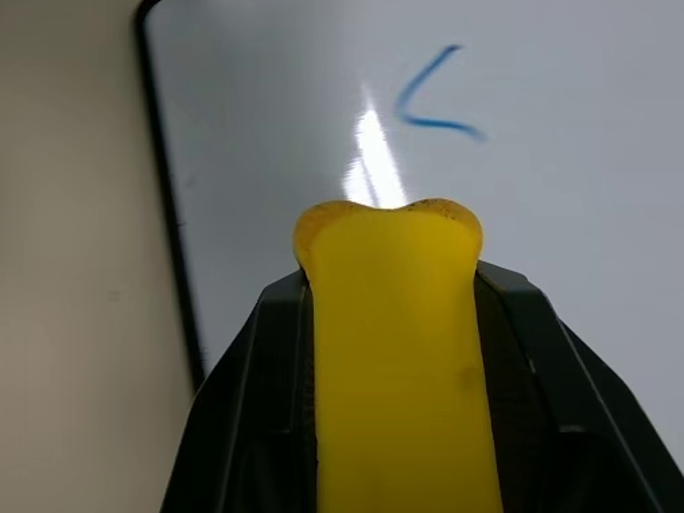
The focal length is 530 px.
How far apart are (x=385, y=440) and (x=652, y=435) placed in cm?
3.2

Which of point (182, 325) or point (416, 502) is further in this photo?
point (182, 325)

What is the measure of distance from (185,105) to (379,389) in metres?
0.11

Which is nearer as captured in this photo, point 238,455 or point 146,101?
point 238,455

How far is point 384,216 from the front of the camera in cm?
8.9

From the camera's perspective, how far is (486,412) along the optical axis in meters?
0.08

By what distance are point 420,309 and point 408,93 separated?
0.09 m

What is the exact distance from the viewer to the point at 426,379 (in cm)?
7.6

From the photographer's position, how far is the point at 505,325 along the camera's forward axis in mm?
75

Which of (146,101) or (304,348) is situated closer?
(304,348)

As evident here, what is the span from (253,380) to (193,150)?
97 mm

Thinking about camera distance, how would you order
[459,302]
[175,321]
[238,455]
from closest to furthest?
[238,455], [459,302], [175,321]

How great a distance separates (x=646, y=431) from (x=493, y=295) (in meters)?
0.03

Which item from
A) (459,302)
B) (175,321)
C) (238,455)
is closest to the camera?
(238,455)

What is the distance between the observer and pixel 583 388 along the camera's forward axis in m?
0.07

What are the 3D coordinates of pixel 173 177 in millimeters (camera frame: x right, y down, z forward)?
(-47, -22, 146)

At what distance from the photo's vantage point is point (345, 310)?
3.22 inches

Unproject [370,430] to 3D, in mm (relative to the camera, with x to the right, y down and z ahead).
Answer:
(4, 24, 73)

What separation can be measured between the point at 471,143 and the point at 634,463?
0.11 metres

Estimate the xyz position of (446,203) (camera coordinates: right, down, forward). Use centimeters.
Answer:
(1.8, -0.9, 9.3)

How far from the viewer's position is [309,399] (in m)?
0.07

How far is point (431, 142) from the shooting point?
15.1 cm

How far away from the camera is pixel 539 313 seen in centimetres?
7.6
